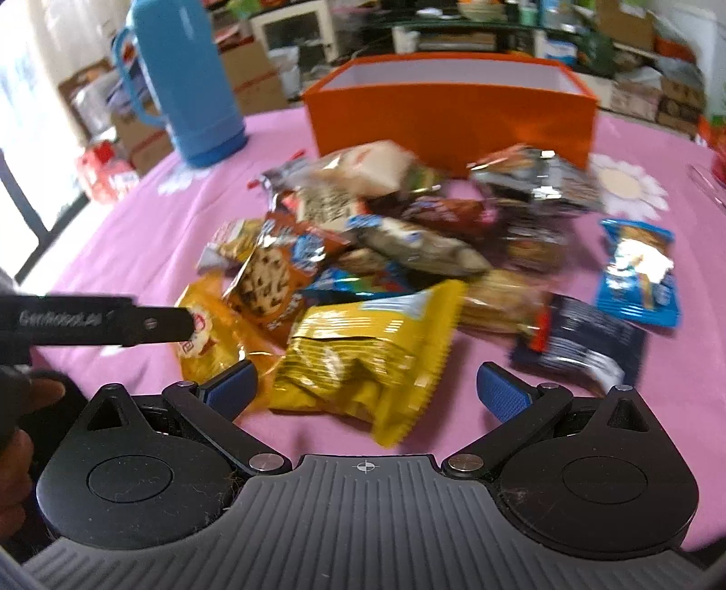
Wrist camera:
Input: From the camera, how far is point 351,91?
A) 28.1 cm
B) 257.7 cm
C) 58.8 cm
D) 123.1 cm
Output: A
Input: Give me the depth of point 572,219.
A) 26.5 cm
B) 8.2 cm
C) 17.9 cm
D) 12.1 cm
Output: A
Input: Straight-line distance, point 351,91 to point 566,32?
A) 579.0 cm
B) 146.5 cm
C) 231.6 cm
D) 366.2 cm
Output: B
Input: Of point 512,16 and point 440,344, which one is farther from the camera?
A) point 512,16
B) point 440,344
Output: A
